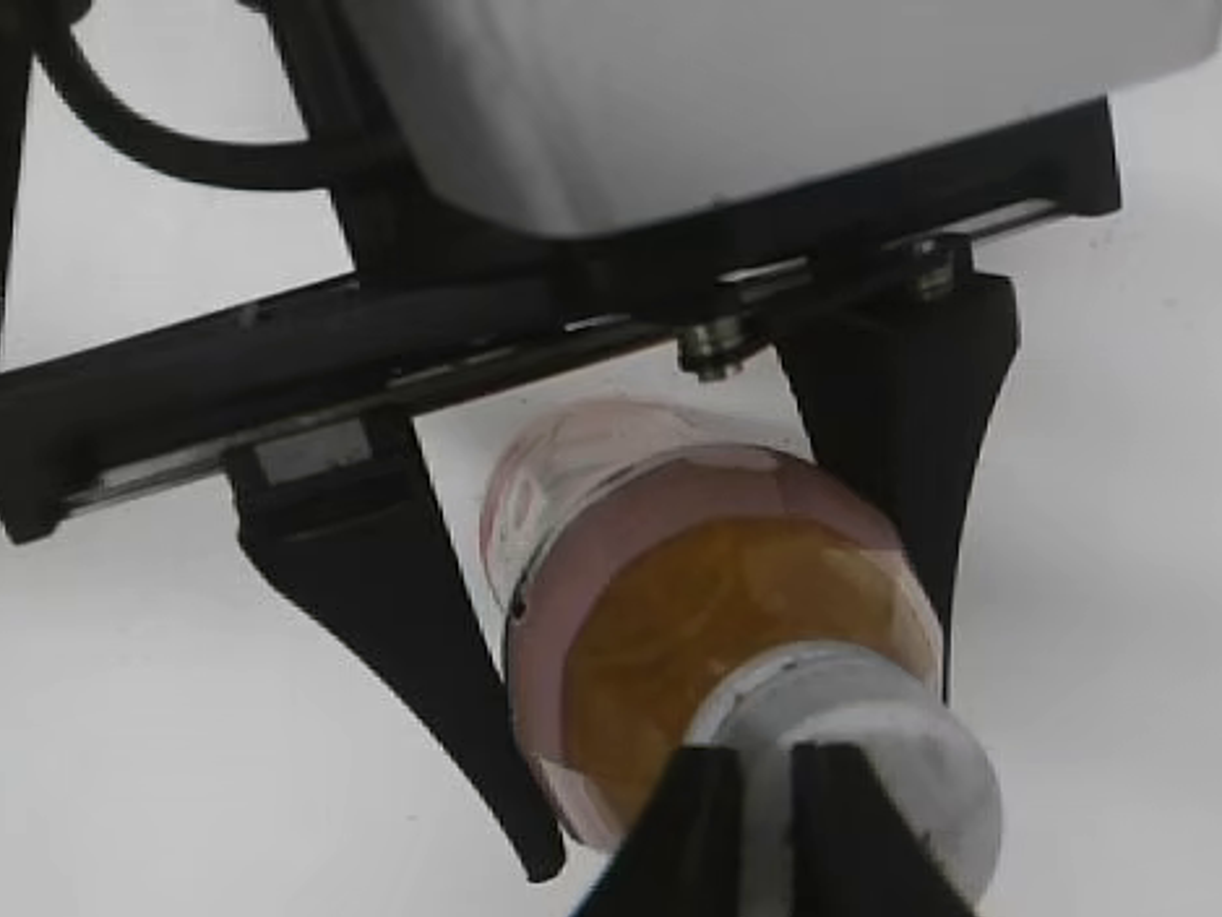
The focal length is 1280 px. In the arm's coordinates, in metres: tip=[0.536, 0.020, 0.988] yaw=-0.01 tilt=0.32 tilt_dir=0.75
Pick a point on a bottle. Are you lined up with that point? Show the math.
Bottle: at (702, 613)
Where the gripper would land: (561, 513)
Gap right in the picture ≈ 0.000 m
Gap up in the picture ≈ 0.016 m (measured parallel to the ground, though from here the point appears below the landing spot)
Picture right, in the arm's axes = (cos(yaw), sin(yaw)) = (cos(-0.01), sin(-0.01)) = (1.000, -0.010)
Picture up, in the arm's axes = (-sin(yaw), cos(yaw)) = (0.010, 1.000)
Move = gap right × picture right + gap up × picture up = 0.000 × (1.000, -0.010) + 0.016 × (0.010, 1.000) = (0.000, 0.016) m
Goal = tip + move = (0.536, 0.020) + (0.000, 0.016) = (0.536, 0.036) m
Length of the move = √(0.000² + 0.016²) = 0.016 m
Lined up (within 0.02 m)? 0.016 < 0.02, so yes
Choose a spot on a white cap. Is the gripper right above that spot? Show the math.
White cap: at (931, 772)
Where the gripper would land: (561, 513)
Gap right in the picture ≈ 0.014 m
Gap up in the picture ≈ 0.008 m (measured parallel to the ground, though from here the point appears below the landing spot)
Picture right, in the arm's axes = (cos(yaw), sin(yaw)) = (cos(-0.01), sin(-0.01)) = (1.000, -0.010)
Picture up, in the arm's axes = (-sin(yaw), cos(yaw)) = (0.010, 1.000)
Move = gap right × picture right + gap up × picture up = 0.014 × (1.000, -0.010) + 0.008 × (0.010, 1.000) = (0.014, 0.008) m
Goal = tip + move = (0.536, 0.020) + (0.014, 0.008) = (0.550, 0.028) m
Length of the move = √(0.014² + 0.008²) = 0.016 m
Lined up (within 0.02 m)? 0.016 < 0.02, so yes
